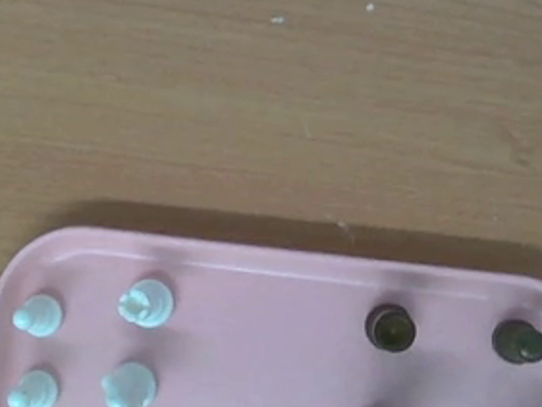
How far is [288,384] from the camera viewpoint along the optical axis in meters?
0.278

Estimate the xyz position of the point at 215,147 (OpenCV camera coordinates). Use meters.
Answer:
(-0.022, -0.022, 0.290)

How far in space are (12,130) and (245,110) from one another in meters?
0.094

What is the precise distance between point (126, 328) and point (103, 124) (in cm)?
8.0

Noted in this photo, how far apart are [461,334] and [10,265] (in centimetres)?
16.7

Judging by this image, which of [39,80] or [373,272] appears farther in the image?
[39,80]

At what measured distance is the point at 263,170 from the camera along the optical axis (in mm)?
288

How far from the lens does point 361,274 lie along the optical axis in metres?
0.277

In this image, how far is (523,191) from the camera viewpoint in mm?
280

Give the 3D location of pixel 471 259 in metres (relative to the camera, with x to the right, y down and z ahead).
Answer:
(0.072, 0.020, 0.279)

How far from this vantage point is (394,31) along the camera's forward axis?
28.8 centimetres

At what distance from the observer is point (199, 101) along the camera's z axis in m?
0.292

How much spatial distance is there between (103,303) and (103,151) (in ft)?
0.194

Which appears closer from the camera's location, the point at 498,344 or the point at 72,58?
the point at 498,344

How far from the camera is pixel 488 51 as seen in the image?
0.285m

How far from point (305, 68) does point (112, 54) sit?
0.251 feet

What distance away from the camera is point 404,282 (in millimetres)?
276

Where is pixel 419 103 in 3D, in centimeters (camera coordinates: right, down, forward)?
(5.5, -3.8, 28.5)

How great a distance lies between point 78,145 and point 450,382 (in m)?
0.165

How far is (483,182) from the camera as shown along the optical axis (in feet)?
0.923
